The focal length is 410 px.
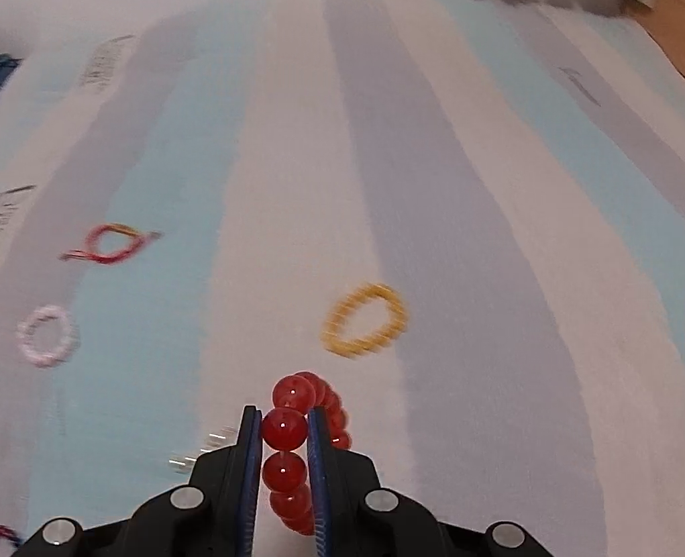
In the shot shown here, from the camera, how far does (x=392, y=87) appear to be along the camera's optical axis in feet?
1.967

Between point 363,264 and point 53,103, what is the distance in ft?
2.665

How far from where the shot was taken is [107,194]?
17.78 inches

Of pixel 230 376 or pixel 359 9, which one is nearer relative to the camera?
pixel 230 376

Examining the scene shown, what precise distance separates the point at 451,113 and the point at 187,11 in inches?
31.11

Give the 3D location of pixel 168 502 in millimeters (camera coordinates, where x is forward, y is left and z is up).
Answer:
(67, 34, -44)

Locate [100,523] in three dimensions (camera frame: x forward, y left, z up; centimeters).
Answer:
(21.4, 16.5, -16.9)

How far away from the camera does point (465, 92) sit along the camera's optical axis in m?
0.592

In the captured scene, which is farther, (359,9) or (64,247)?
(359,9)

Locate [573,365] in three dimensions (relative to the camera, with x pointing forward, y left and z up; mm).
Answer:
(295, -190, -65)

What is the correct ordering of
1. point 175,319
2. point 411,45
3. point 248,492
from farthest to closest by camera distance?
point 411,45 → point 175,319 → point 248,492

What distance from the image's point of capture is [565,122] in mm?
551

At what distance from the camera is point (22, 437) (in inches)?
9.72

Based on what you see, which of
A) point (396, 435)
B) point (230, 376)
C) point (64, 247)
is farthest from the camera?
point (64, 247)

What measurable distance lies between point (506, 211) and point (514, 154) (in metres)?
0.124

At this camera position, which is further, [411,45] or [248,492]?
[411,45]

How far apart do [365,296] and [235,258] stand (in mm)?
126

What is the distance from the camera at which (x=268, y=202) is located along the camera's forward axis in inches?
16.71

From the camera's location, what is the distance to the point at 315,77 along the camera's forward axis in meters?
0.629

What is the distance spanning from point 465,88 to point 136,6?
894mm

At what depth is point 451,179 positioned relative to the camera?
1.455 ft

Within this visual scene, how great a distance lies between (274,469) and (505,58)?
2.751 feet

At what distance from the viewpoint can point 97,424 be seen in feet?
0.858
